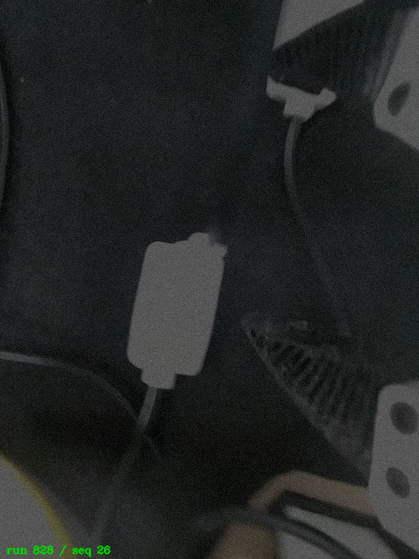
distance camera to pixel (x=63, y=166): 15.6 cm
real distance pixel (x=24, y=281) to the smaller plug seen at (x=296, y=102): 13.3 cm
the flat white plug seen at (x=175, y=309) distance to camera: 15.2 cm
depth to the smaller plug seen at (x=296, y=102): 16.8 cm
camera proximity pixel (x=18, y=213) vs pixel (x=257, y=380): pixel (x=18, y=213)
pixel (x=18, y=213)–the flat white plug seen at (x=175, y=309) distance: 7.0 cm
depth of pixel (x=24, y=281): 15.4 cm
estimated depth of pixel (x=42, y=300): 15.6 cm
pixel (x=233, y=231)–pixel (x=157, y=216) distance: 3.3 cm
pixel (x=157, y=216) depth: 16.5 cm
